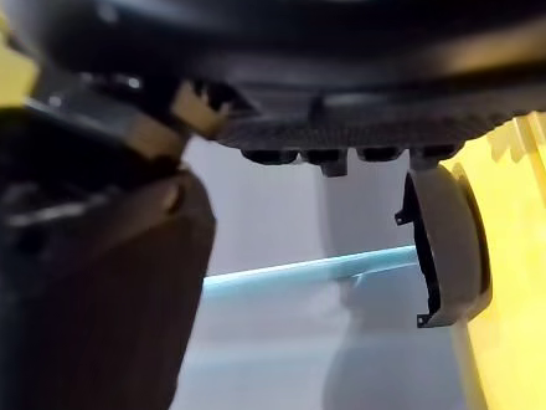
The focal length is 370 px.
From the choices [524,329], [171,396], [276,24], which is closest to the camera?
[276,24]

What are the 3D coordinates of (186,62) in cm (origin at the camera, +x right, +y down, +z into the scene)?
(-1.1, -1.9, 5.4)

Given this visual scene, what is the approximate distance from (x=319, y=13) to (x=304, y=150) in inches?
2.31

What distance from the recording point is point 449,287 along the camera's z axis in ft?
0.856

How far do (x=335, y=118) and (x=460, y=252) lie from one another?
0.751 feet

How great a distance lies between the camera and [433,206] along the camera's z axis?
26.4cm

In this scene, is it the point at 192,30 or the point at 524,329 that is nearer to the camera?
the point at 192,30

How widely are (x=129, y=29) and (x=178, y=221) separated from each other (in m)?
0.028

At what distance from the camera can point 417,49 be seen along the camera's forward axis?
0.049 meters

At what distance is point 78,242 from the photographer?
0.050 metres

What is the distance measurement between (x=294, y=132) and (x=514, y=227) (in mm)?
171

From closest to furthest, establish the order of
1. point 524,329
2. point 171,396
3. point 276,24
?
point 276,24, point 171,396, point 524,329

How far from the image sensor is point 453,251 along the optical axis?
25.7cm

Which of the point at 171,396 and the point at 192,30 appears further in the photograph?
the point at 171,396

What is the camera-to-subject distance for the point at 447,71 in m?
0.052

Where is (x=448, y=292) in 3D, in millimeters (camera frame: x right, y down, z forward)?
(130, 65, 262)

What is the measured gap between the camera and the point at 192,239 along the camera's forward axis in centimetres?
6.8

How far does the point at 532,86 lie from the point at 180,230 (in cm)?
6.0

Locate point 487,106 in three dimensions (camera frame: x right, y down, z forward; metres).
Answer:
(0.035, -0.016, 0.059)

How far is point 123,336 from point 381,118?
0.186ft

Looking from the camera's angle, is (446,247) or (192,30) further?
(446,247)

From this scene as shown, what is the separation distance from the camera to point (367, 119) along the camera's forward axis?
69mm

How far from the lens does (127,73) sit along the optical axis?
57 mm
